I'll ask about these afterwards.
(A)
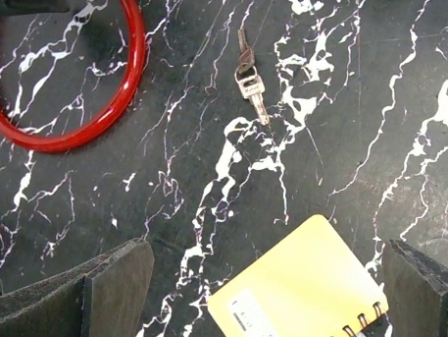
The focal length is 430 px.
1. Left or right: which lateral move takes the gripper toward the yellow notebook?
right
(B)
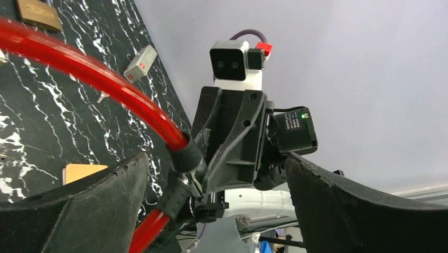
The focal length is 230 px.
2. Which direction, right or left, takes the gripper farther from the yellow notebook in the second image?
right
